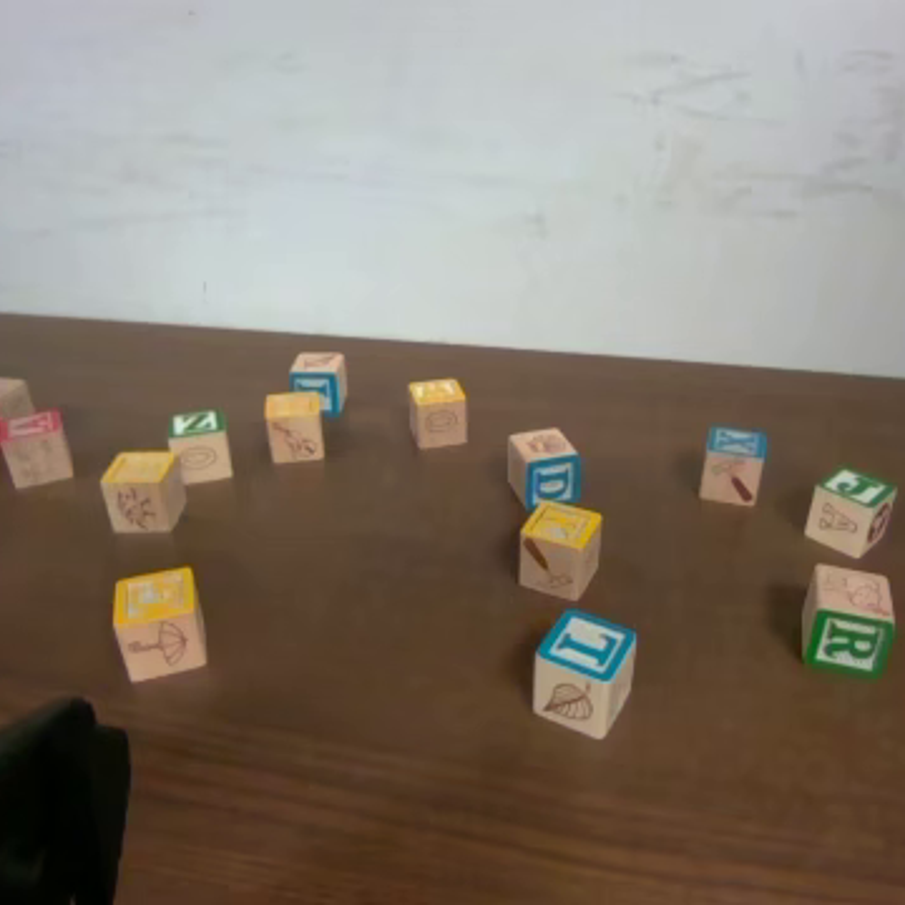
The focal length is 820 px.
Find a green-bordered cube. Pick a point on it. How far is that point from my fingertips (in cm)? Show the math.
Where the fingertips would meet: pixel (501, 749), depth: about 9.5 cm
Green-bordered cube: pixel (848, 617), depth: about 33.3 cm
Ahead = object depth - fingertip depth = 33.3 - 9.5 = 23.8 cm
Right of the fingertips: about 14.1 cm
Down from the fingertips: about 3.4 cm
Straight-line distance = sqrt(ahead^2 + right^2 + down^2) = sqrt(23.8^2 + 14.1^2 + 3.4^2) = 27.9 cm
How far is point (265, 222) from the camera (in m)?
0.615
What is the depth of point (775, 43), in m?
0.506
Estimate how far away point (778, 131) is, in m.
0.530
